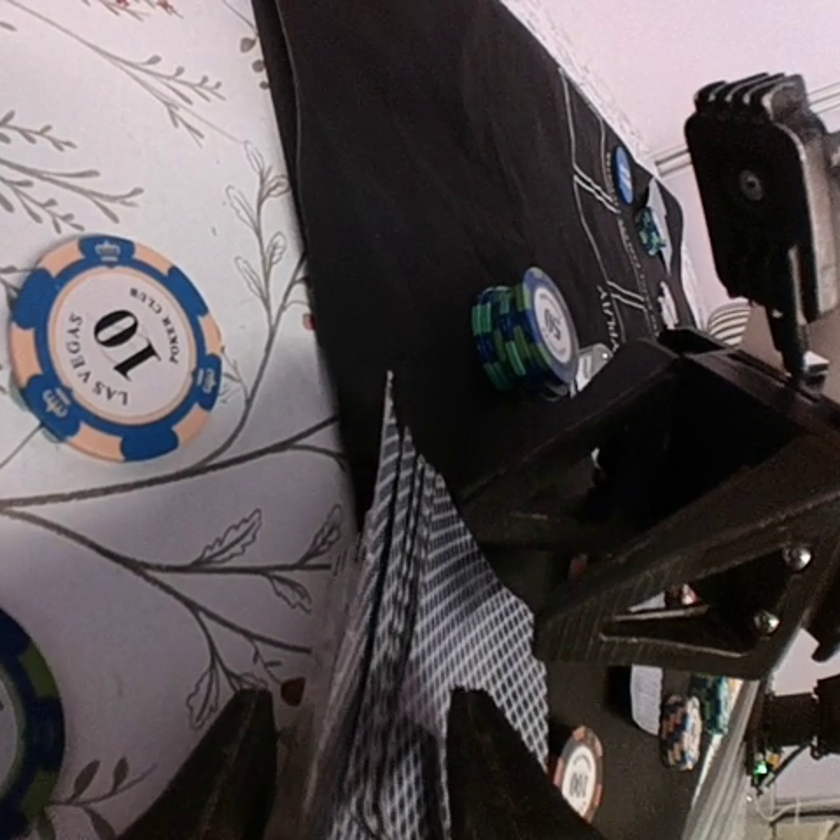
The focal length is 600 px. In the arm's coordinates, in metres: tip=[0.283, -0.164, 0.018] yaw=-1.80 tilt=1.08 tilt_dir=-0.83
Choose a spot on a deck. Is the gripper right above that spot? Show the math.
Deck: at (417, 648)
Where the gripper would land: (337, 711)
Error right in the picture ≈ 0.022 m
Error up in the picture ≈ 0.011 m
Picture right, in the arm's axes = (cos(yaw), sin(yaw)) = (cos(-1.80), sin(-1.80)) = (-0.227, -0.974)
Picture up, in the arm's axes = (-sin(yaw), cos(yaw)) = (0.974, -0.227)
Move = error right * picture right + error up * picture up = 0.022 * (-0.227, -0.974) + 0.011 * (0.974, -0.227) = (0.006, -0.024) m
New position = tip + move = (0.283, -0.164) + (0.006, -0.024) = (0.289, -0.188) m
Distance to move = sqrt(0.006^2 + (-0.024)^2) = 0.025 m
Lined up (within 0.02 m)? 0.025 >= 0.02, so no
